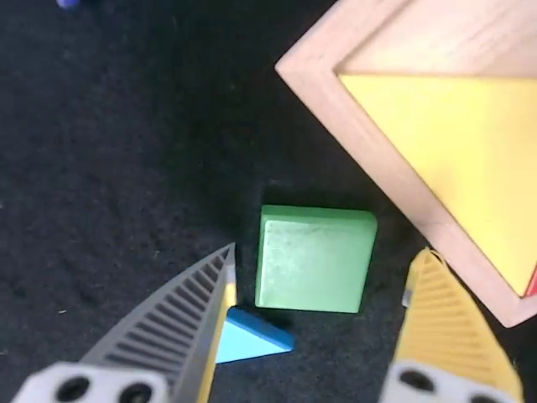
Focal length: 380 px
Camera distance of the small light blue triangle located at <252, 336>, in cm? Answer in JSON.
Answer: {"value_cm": 13.1}
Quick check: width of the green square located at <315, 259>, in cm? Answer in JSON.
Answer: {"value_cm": 3.5}
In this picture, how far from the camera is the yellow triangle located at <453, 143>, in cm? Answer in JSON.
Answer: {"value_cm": 11.0}
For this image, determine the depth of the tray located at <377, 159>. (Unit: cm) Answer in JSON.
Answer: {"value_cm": 10.9}
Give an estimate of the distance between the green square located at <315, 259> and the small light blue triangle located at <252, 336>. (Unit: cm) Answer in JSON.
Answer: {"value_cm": 3.6}
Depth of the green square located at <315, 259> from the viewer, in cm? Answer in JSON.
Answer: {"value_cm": 12.0}
